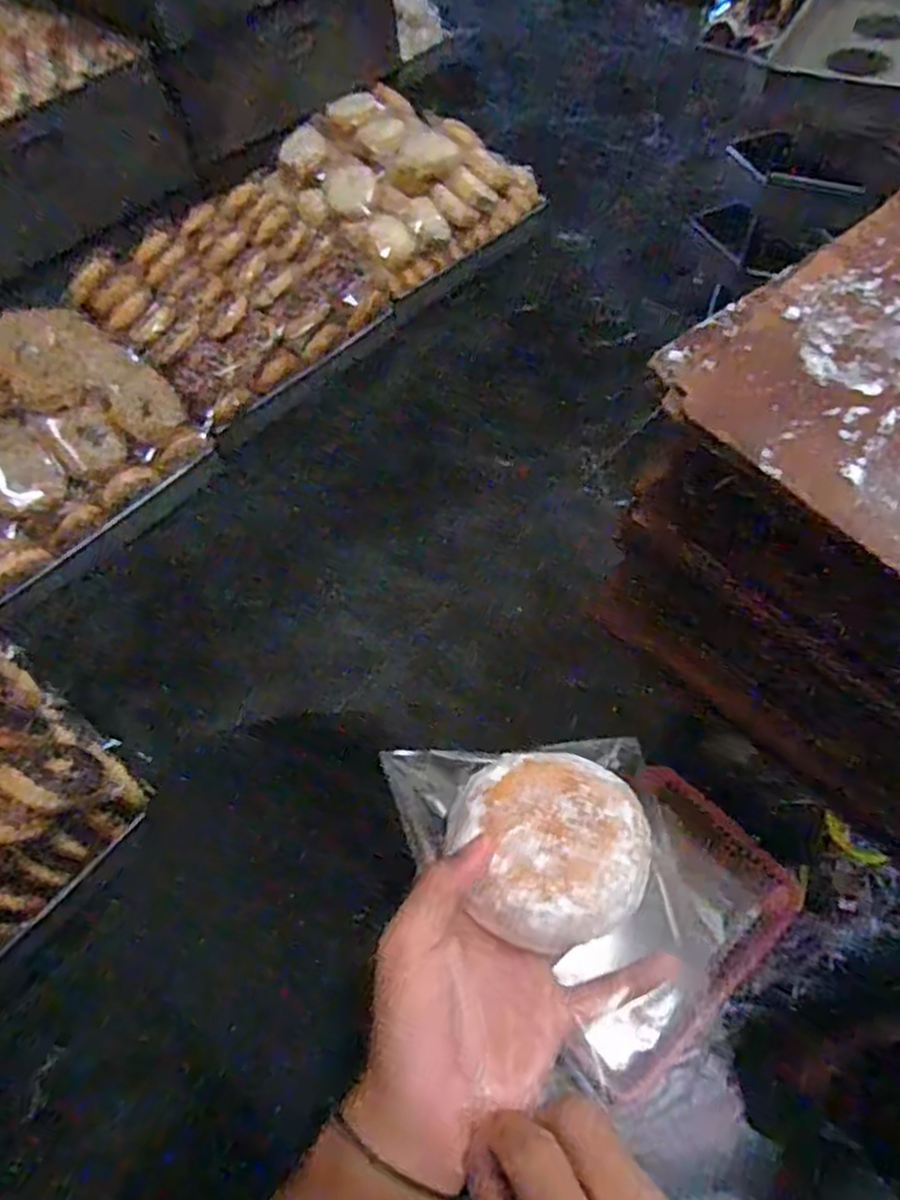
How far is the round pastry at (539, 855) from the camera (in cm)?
33.4
